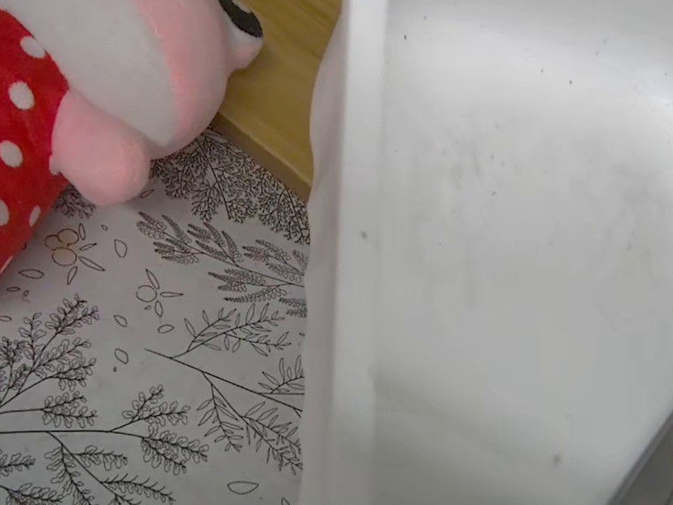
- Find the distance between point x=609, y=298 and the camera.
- 6.1 inches
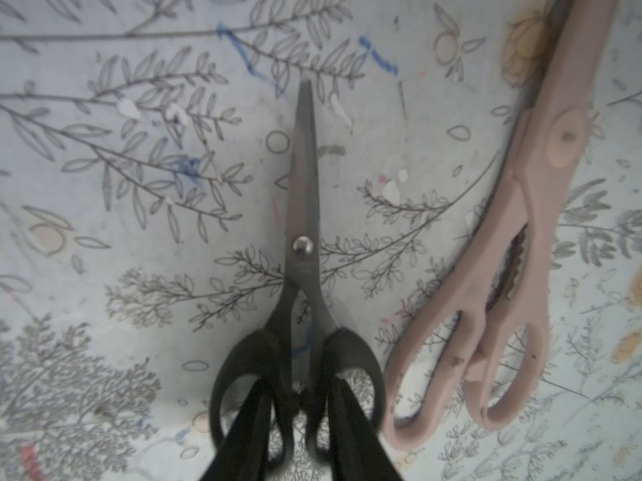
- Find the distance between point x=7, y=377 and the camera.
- 2.6 inches
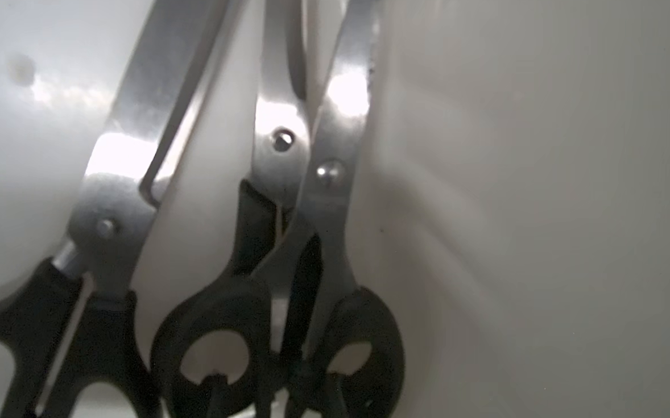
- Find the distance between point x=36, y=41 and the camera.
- 2.8 inches
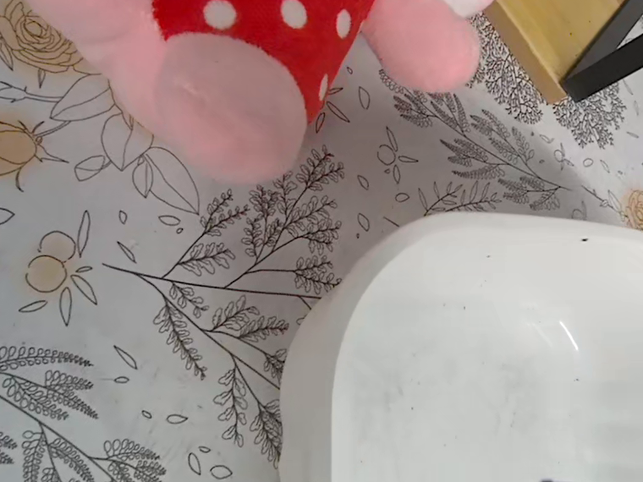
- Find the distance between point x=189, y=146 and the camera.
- 5.5 inches
